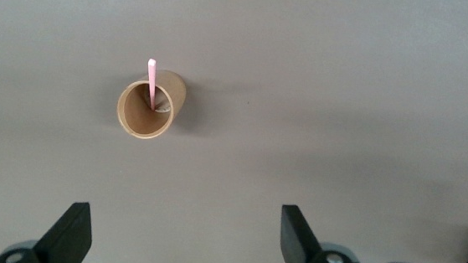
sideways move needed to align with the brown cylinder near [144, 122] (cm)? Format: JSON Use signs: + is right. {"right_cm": -8.8}
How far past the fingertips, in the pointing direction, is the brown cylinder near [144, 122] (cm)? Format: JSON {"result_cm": 33.5}
